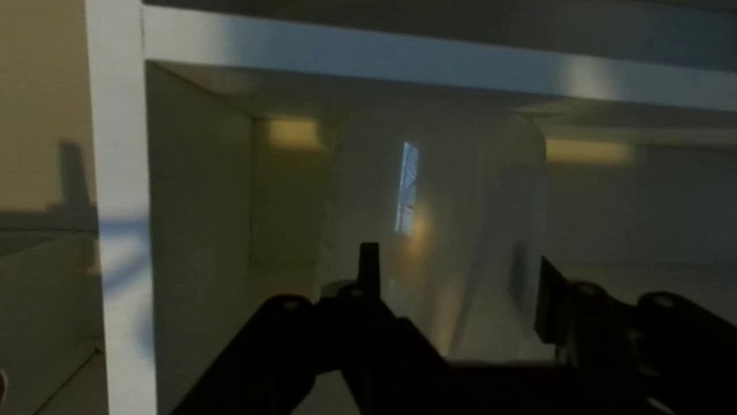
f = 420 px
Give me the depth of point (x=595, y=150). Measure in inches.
20.8 in
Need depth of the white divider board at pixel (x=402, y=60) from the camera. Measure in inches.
4.7 in
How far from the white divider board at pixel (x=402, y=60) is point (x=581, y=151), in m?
0.481 m
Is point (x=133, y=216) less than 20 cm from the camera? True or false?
True
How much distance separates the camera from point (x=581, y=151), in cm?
52.7 cm
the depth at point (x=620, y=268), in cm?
57.3 cm
